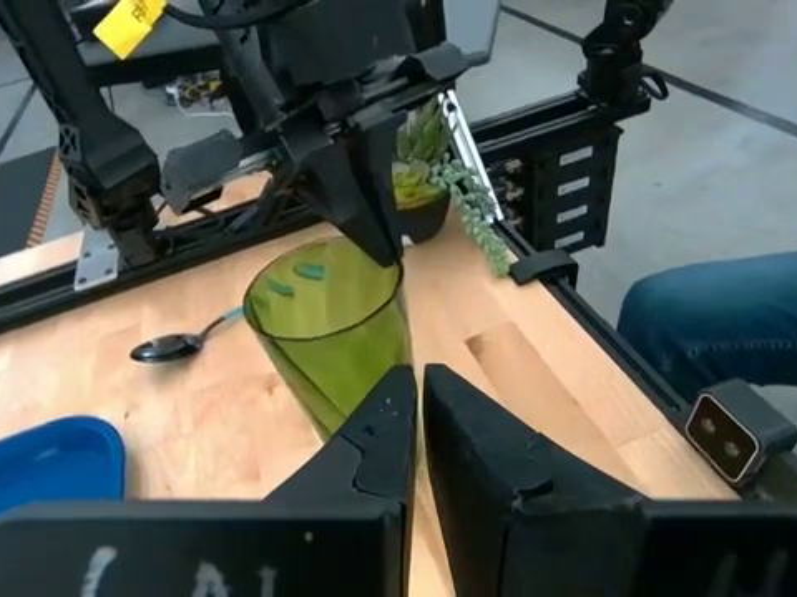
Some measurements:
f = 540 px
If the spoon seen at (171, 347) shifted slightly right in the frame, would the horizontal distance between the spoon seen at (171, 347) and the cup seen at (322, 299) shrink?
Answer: yes
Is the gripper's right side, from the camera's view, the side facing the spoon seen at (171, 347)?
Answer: no
